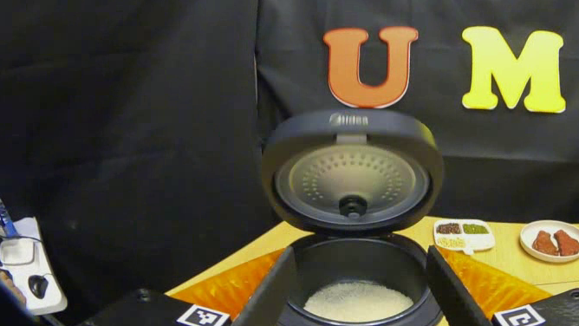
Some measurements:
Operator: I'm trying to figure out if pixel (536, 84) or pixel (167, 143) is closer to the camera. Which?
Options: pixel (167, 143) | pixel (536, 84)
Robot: pixel (536, 84)
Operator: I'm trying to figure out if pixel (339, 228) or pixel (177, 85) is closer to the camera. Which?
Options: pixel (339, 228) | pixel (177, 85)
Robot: pixel (339, 228)
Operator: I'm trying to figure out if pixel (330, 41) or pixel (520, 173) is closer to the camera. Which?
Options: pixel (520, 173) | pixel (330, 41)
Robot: pixel (520, 173)
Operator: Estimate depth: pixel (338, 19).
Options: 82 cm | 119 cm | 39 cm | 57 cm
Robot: 82 cm
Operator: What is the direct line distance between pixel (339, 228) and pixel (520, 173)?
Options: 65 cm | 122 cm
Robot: 65 cm
